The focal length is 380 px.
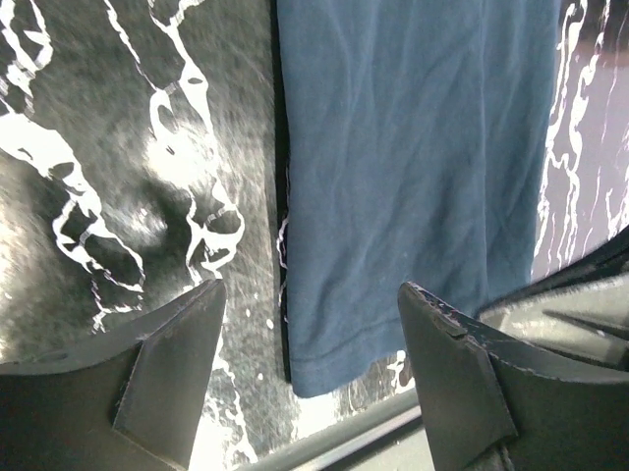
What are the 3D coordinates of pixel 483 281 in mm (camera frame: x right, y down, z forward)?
(125, 31, 285)

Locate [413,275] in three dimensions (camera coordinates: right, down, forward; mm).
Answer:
(64, 24, 254)

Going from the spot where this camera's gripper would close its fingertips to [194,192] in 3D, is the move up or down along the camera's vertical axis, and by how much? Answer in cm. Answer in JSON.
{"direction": "up", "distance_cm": 3.9}

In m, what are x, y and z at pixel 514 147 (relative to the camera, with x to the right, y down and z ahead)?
(0.147, -0.068, 0.281)

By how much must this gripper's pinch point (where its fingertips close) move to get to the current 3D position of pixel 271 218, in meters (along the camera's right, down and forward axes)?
(-0.020, -0.030, 0.040)

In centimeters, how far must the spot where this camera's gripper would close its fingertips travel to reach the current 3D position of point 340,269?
7.2

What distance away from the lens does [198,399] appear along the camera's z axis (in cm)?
11.7

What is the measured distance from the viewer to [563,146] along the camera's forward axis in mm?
325

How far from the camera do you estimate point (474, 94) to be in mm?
248

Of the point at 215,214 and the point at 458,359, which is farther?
the point at 215,214

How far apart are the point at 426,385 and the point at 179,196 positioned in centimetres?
12.1

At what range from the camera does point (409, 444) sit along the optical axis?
292 mm

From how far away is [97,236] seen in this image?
0.15 meters

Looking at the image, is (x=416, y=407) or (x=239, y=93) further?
(x=416, y=407)

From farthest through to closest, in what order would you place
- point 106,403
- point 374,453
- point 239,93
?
point 374,453
point 239,93
point 106,403

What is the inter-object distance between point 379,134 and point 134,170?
128 millimetres

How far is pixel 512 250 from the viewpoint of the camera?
297mm

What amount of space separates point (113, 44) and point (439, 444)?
170 mm

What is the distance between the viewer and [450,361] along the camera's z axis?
94mm

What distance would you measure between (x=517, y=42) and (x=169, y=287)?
0.27 m

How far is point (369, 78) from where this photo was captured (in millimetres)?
202

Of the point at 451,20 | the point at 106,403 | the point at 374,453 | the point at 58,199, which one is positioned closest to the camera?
the point at 106,403

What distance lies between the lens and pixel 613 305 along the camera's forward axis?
7.48 inches

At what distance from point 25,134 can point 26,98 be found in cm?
1.2

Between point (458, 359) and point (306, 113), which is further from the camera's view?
point (306, 113)

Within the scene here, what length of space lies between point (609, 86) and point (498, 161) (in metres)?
0.17

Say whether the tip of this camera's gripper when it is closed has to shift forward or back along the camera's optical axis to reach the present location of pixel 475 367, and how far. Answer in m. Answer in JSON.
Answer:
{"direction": "back", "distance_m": 0.070}
